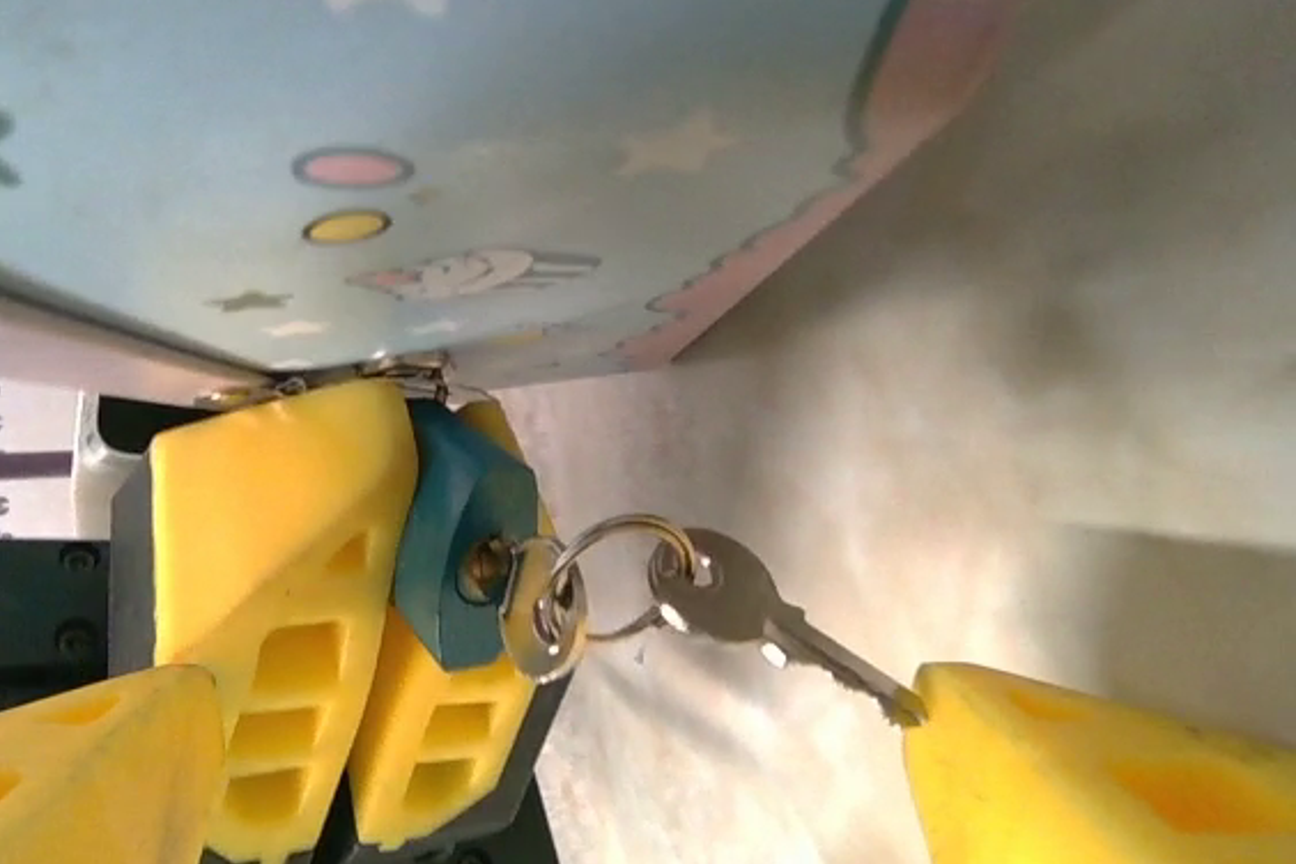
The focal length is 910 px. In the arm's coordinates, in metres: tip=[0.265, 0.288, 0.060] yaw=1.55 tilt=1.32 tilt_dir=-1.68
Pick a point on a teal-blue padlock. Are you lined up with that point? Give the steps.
Teal-blue padlock: at (456, 525)
Going straight down, the gripper lands at: (995, 627)
Error right in the picture: about -0.015 m
Error up in the picture: about 0.015 m
Picture right, in the arm's axes = (cos(yaw), sin(yaw)) = (cos(1.55), sin(1.55)) = (0.021, 1.000)
Picture up, in the arm's axes = (-sin(yaw), cos(yaw)) = (-1.000, 0.021)
Move = error right * picture right + error up * picture up = -0.015 * (0.021, 1.000) + 0.015 * (-1.000, 0.021) = (-0.015, -0.015) m
Goal = tip + move = (0.265, 0.288) + (-0.015, -0.015) = (0.250, 0.273) m
Distance to move = sqrt((-0.015)^2 + (-0.015)^2) = 0.021 m
Lined up (within 0.02 m)? 0.021 >= 0.02, so no
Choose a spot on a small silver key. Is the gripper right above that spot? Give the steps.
Small silver key: at (541, 607)
Going straight down, the gripper lands at: (995, 627)
Error right in the picture: about -0.011 m
Error up in the picture: about 0.005 m
Picture right, in the arm's axes = (cos(yaw), sin(yaw)) = (cos(1.55), sin(1.55)) = (0.021, 1.000)
Picture up, in the arm's axes = (-sin(yaw), cos(yaw)) = (-1.000, 0.021)
Move = error right * picture right + error up * picture up = -0.011 * (0.021, 1.000) + 0.005 * (-1.000, 0.021) = (-0.005, -0.011) m
Goal = tip + move = (0.265, 0.288) + (-0.005, -0.011) = (0.260, 0.277) m
Distance to move = sqrt((-0.005)^2 + (-0.011)^2) = 0.012 m
Lined up (within 0.02 m)? 0.012 < 0.02, so yes
